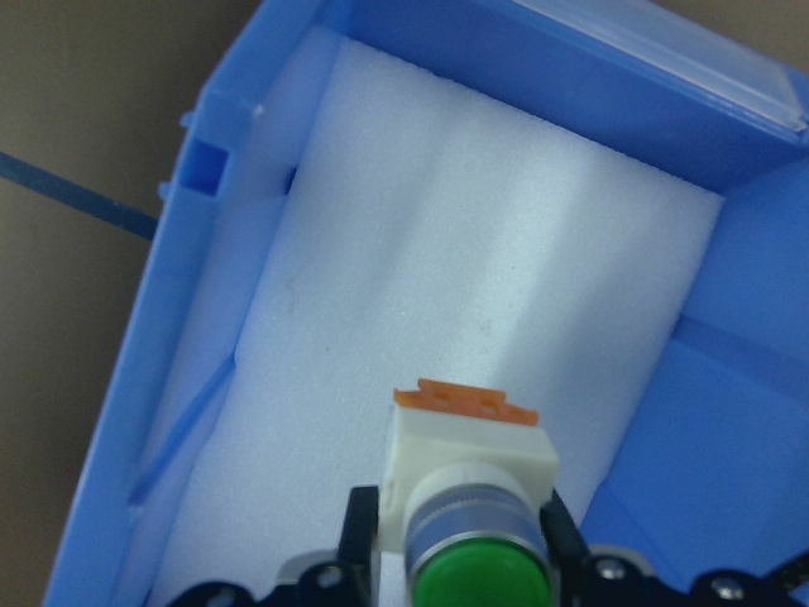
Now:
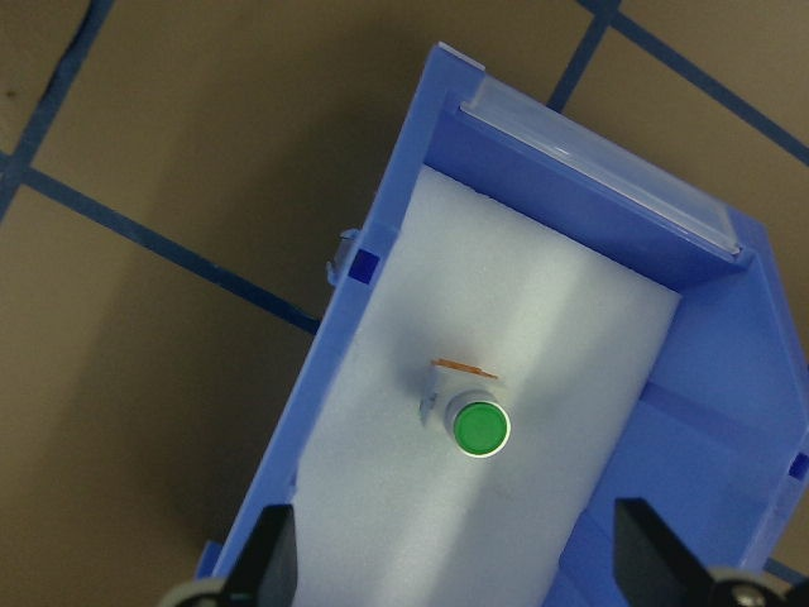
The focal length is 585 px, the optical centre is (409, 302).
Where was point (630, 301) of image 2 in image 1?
[654, 210]
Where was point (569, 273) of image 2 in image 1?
[569, 178]
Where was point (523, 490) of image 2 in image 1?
hidden
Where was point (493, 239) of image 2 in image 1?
[464, 140]
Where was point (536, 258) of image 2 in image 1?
[523, 161]
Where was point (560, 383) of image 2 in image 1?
[565, 323]
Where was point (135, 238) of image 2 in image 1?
[12, 175]
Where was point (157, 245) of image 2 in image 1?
[39, 183]
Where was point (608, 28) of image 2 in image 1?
out of view
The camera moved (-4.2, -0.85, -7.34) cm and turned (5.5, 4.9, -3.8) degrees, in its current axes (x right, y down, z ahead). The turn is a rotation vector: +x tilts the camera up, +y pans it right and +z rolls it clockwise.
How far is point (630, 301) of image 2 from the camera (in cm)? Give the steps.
Match in image 1: (654, 210)
Lens distortion: small
With the camera's turn undone = (654, 210) rotated by (-5.5, -4.9, 3.8) degrees = (599, 283)
Shift in x = 599 - 630 = -31 px
Pixels from centre = 599 - 409 = 190 px
Depth = (focal length × move right - pixels from centre × move ahead) / shift = (585 × (-4.2) - 190 × (-7.34)) / (-31) = (-2457 - (-1394.6)) / (-31) = -1062.4 / (-31) = 34.3 cm
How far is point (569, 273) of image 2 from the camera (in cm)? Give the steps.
Match in image 1: (569, 178)
Lens distortion: small
With the camera's turn undone = (569, 178) rotated by (-5.5, -4.9, 3.8) degrees = (520, 246)
Shift in x = 520 - 569 = -49 px
Pixels from centre = 520 - 409 = 111 px
Depth = (focal length × move right - pixels from centre × move ahead) / shift = (585 × (-4.2) - 111 × (-7.34)) / (-49) = (-2457 - (-814.74)) / (-49) = -1642.26 / (-49) = 33.5 cm
